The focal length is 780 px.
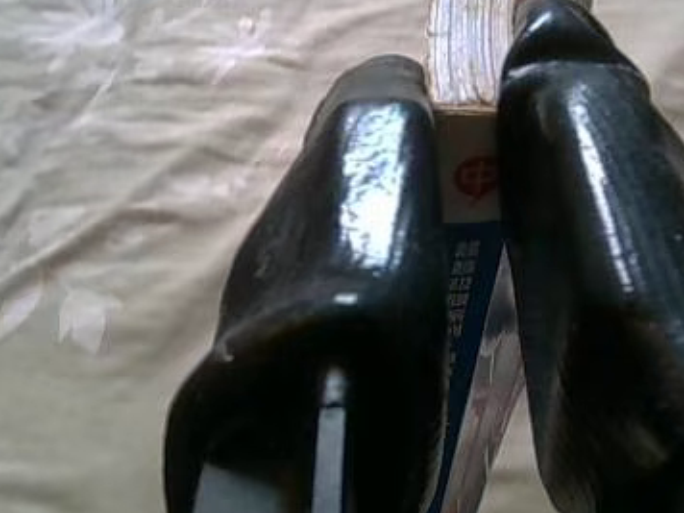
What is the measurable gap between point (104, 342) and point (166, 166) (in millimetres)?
116

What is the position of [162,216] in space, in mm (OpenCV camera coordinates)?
(-104, -24, 462)

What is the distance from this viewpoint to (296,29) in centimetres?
52.7

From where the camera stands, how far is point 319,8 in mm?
535

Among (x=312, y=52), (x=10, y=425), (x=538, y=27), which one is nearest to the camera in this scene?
(x=538, y=27)

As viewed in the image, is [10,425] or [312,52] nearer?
[10,425]

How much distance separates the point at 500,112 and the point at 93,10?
1.872 ft

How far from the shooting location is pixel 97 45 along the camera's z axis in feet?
1.842

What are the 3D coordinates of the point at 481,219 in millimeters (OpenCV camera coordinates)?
(16, -4, 88)

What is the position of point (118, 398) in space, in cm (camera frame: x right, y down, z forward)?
(-11.0, 7.0, 40.6)

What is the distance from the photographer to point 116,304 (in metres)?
0.436

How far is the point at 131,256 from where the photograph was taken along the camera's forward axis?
0.452m

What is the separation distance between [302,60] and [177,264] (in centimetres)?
16.4

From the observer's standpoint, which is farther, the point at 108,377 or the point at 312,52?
the point at 312,52

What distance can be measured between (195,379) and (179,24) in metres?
0.520

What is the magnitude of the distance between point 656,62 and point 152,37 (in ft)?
1.139

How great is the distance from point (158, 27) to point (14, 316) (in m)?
0.229

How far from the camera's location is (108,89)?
21.02 inches

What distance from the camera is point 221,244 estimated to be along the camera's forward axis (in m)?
0.441

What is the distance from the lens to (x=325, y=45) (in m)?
0.513

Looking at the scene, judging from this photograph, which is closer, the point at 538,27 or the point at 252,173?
the point at 538,27

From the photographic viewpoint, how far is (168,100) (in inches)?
20.25

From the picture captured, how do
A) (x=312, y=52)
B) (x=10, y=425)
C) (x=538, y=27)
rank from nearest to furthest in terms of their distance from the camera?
(x=538, y=27), (x=10, y=425), (x=312, y=52)
